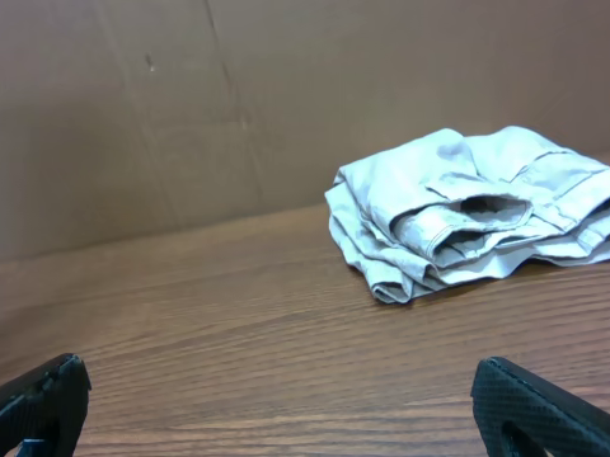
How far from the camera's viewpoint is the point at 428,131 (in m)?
0.61

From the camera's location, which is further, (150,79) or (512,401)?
(150,79)

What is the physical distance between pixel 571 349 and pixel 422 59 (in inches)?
15.95

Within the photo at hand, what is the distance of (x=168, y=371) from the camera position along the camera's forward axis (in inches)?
14.65

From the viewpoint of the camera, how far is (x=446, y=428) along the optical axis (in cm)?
27.6

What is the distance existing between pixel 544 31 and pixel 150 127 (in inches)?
21.67

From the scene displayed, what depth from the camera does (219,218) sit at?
665mm

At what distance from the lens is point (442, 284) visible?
395mm

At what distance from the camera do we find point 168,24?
534 millimetres

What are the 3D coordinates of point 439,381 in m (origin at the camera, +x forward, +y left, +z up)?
(0.309, -0.098, -0.113)

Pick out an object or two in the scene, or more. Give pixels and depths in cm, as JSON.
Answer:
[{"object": "brown cardboard wall", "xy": [132, 116], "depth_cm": 58.7}]

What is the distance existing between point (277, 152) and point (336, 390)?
388mm

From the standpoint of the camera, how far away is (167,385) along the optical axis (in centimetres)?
35.8

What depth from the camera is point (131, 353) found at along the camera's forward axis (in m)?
0.41

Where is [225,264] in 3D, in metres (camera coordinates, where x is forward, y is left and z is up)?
(0.530, 0.104, -0.047)

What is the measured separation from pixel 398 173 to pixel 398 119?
0.14 meters

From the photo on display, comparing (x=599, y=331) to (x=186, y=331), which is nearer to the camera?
(x=599, y=331)
